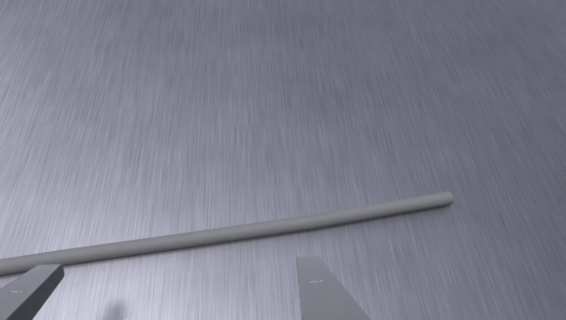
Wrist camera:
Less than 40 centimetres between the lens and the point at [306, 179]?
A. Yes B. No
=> A
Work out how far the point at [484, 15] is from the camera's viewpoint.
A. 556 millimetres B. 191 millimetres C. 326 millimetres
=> C
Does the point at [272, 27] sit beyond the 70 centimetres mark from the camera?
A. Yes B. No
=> B
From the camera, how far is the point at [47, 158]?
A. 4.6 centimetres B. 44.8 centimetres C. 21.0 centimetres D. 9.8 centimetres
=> C
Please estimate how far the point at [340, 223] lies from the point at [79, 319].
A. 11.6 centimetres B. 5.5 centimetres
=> A
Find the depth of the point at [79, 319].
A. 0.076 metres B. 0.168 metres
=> B
